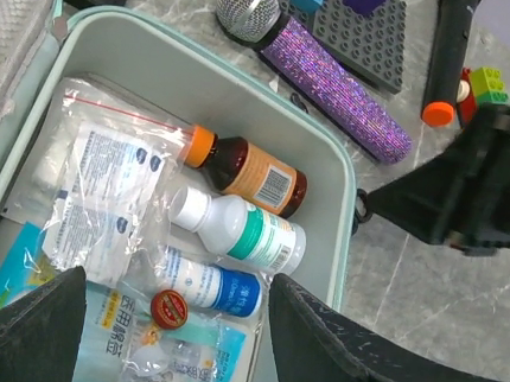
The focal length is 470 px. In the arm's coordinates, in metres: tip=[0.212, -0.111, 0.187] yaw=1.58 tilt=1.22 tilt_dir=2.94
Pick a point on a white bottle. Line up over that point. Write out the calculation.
White bottle: pixel (233, 227)
Where the gripper would land: (63, 316)
Gap right in the picture: about 0.109 m
Gap up in the picture: about 0.067 m
Picture right, in the arm's axes = (cos(yaw), sin(yaw)) = (cos(1.58), sin(1.58)) = (-0.009, 1.000)
Picture up, in the arm's axes = (-sin(yaw), cos(yaw)) = (-1.000, -0.009)
Move = gap right * picture right + gap up * picture up = 0.109 * (-0.009, 1.000) + 0.067 * (-1.000, -0.009) = (-0.068, 0.108) m
New position = tip + move = (0.212, -0.111) + (-0.068, 0.108) = (0.144, -0.003) m
Distance to move = sqrt((-0.068)^2 + 0.108^2) = 0.128 m
Lined up before the move (within 0.02 m)? 0.128 >= 0.02, so no
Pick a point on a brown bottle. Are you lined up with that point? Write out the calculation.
Brown bottle: pixel (237, 167)
Where the gripper would land: (63, 316)
Gap right in the picture: about 0.114 m
Gap up in the picture: about 0.113 m
Picture right, in the arm's axes = (cos(yaw), sin(yaw)) = (cos(1.58), sin(1.58)) = (-0.009, 1.000)
Picture up, in the arm's axes = (-sin(yaw), cos(yaw)) = (-1.000, -0.009)
Move = gap right * picture right + gap up * picture up = 0.114 * (-0.009, 1.000) + 0.113 * (-1.000, -0.009) = (-0.114, 0.113) m
New position = tip + move = (0.212, -0.111) + (-0.114, 0.113) = (0.098, 0.002) m
Distance to move = sqrt((-0.114)^2 + 0.113^2) = 0.161 m
Lined up (within 0.02 m)? 0.161 >= 0.02, so no
